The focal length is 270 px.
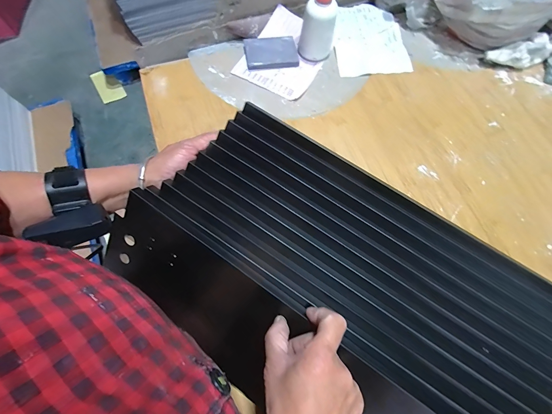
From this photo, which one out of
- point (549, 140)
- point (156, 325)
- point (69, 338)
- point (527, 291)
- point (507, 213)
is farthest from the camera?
point (549, 140)

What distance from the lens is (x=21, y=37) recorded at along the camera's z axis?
155.5 cm

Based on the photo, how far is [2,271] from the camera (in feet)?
0.56

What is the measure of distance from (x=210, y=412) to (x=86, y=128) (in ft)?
5.23

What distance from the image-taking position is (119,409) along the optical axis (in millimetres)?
151

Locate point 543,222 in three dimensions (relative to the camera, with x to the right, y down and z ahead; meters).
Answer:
(0.427, 0.024, 0.439)

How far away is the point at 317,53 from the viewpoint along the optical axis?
531 mm

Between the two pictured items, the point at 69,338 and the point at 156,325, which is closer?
the point at 69,338

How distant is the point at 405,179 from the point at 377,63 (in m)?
0.25

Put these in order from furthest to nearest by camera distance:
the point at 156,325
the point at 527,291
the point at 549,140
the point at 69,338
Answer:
the point at 549,140, the point at 527,291, the point at 156,325, the point at 69,338

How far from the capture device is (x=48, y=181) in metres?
0.28

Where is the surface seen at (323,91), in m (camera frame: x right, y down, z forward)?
(0.090, -0.220, 0.523)

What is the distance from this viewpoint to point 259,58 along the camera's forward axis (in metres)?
0.53

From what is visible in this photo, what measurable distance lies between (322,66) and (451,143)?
27.9cm

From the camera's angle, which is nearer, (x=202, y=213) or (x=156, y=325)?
(x=156, y=325)

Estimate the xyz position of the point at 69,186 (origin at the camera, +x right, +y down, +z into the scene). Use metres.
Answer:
(-0.215, -0.022, 0.287)

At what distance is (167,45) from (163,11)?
1.01 metres

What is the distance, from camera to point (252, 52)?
0.53 m

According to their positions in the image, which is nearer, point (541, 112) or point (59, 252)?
point (59, 252)

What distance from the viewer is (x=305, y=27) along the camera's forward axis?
0.49 meters

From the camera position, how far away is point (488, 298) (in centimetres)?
29.1

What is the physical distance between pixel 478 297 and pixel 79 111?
1701 millimetres

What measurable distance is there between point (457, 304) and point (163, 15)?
1.65 meters
